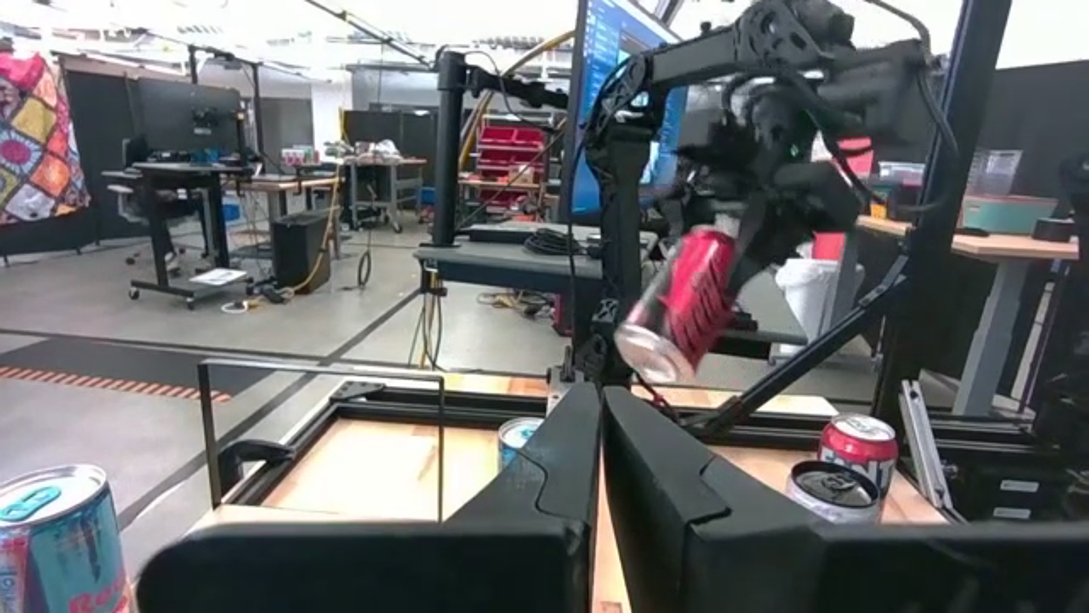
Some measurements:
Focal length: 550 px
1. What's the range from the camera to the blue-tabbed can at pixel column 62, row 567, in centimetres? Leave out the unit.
26.6
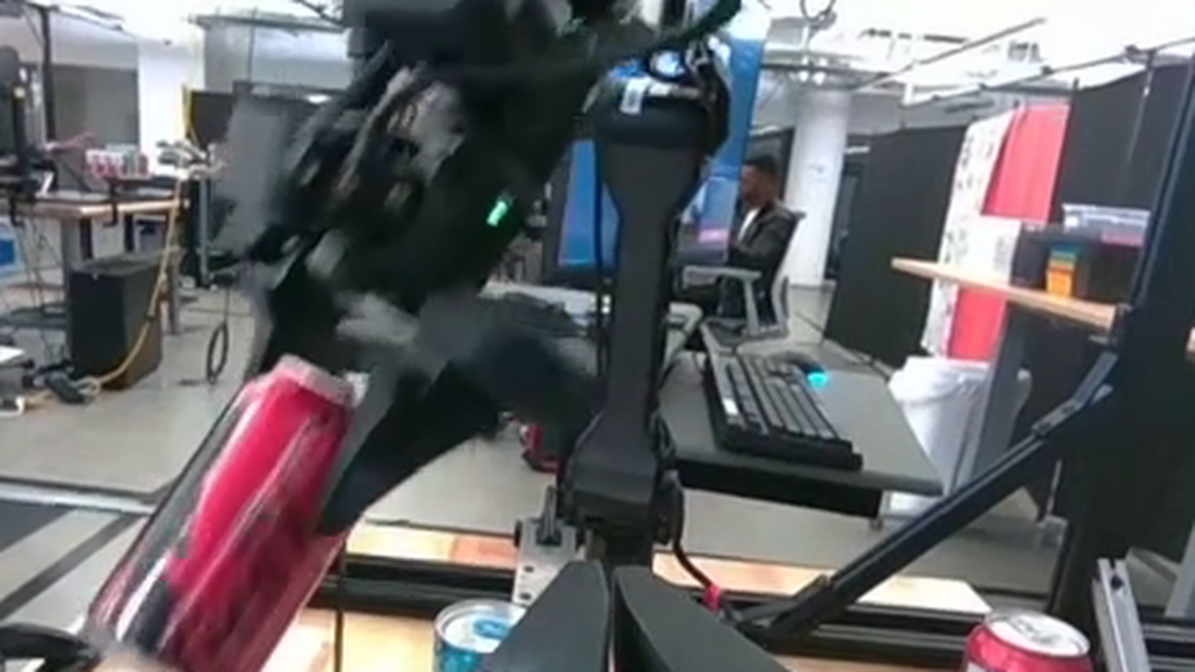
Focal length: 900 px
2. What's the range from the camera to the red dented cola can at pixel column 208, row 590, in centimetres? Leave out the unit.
31.1
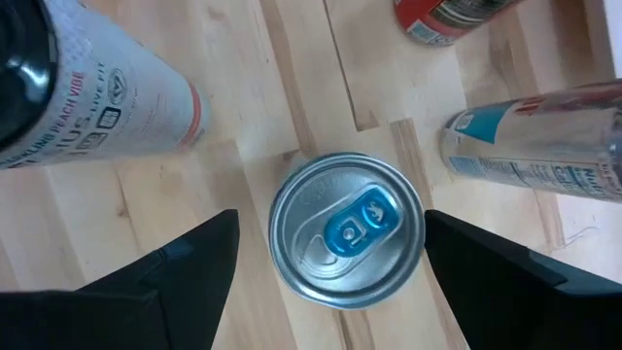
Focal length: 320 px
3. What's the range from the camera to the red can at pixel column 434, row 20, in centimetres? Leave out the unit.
19.4
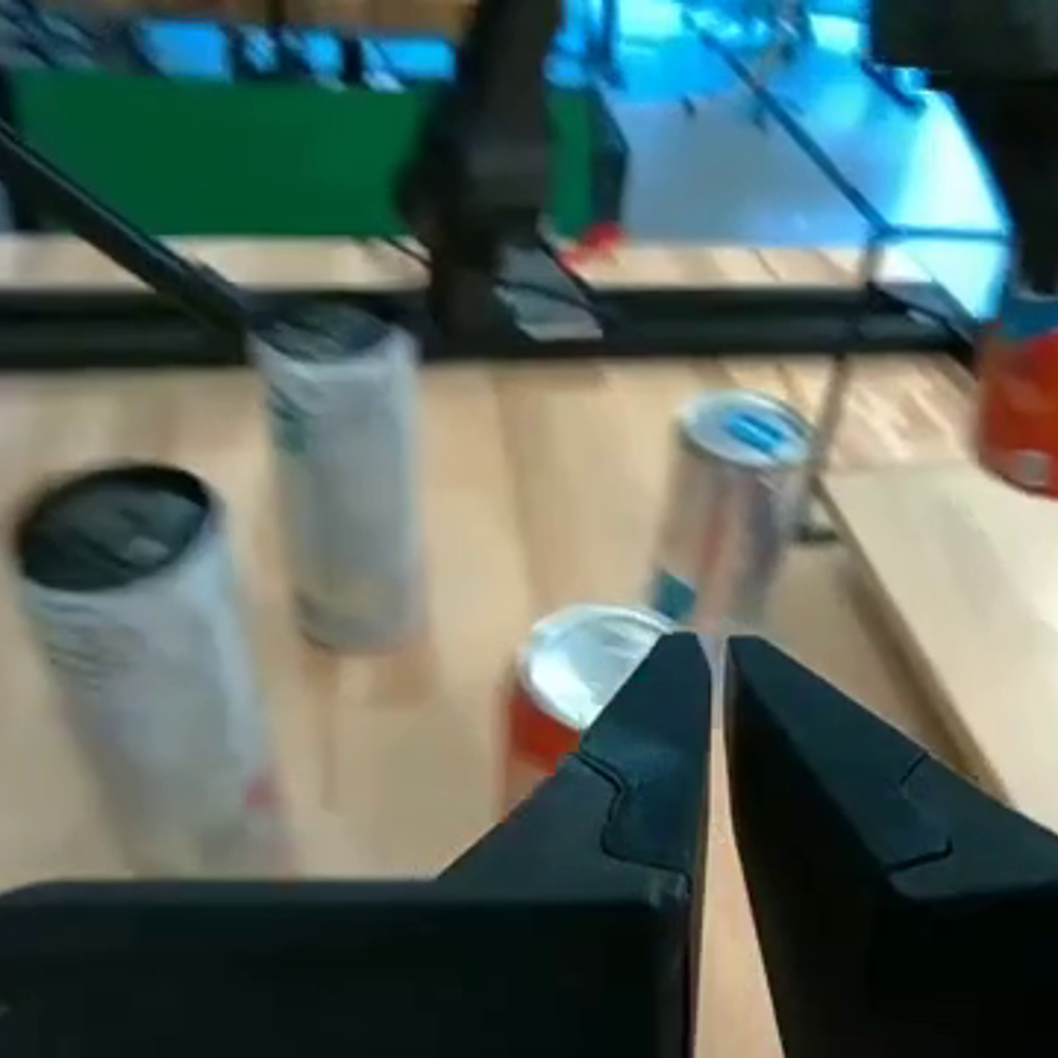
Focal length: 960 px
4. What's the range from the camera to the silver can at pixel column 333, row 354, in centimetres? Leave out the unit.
35.2
